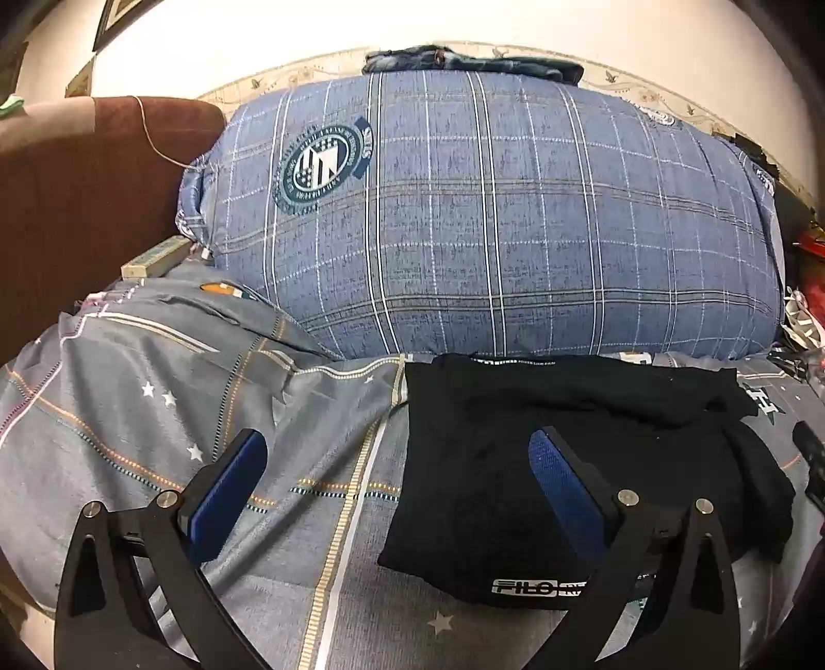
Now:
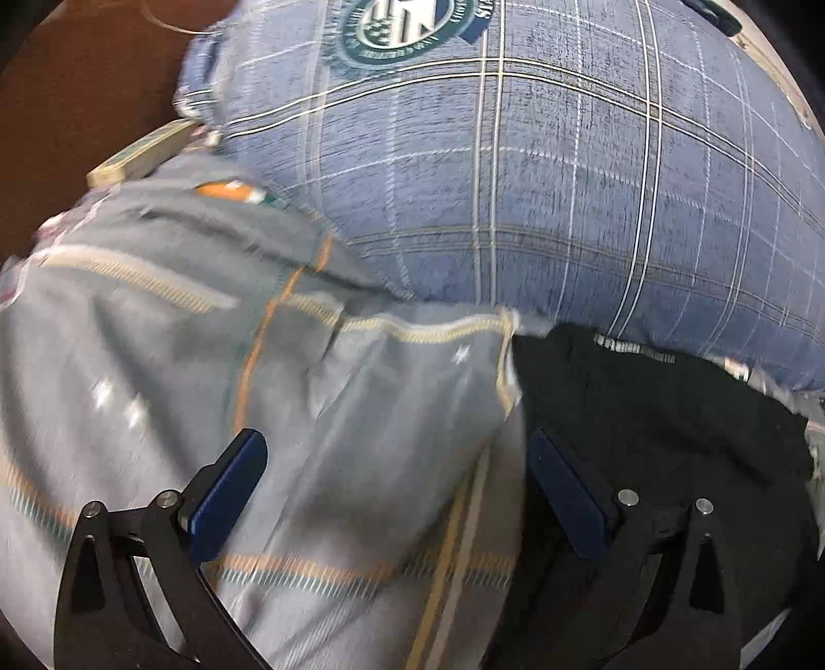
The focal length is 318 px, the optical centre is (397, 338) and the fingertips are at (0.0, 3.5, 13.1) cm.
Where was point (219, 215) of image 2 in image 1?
[215, 304]
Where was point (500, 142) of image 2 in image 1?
[381, 243]
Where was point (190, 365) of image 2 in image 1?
[202, 383]
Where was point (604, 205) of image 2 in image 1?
[457, 266]
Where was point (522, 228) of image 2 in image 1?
[402, 294]
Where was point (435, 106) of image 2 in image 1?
[340, 226]
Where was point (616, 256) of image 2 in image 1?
[475, 298]
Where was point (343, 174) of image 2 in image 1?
[290, 278]
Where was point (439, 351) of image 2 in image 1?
[356, 380]
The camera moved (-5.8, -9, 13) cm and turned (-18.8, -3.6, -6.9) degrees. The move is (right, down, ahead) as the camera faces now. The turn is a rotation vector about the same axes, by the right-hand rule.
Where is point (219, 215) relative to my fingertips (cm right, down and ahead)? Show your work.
Match in image 1: (215, 304)
Lens distortion: too large to triangulate
Depth by eye ≈ 20.8 cm
Right of the camera ≈ -14.0 cm
Down from the camera ≈ -9.6 cm
From the fingertips = (right, down, depth) - fingertips = (-14.0, -9.6, 20.8) - (0.0, 3.5, 13.1) = (-14.0, -13.1, 7.7) cm
Between the fingers? no
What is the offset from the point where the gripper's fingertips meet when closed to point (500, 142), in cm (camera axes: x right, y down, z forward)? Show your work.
Match in image 1: (381, 243)
Lens distortion: too large to triangulate
Depth by eye ≈ 21.1 cm
Right of the camera ≈ 8.2 cm
Down from the camera ≈ -15.7 cm
From the fingertips = (right, down, depth) - fingertips = (8.2, -15.7, 21.1) - (0.0, 3.5, 13.1) = (8.2, -19.2, 8.0) cm
Between the fingers? no
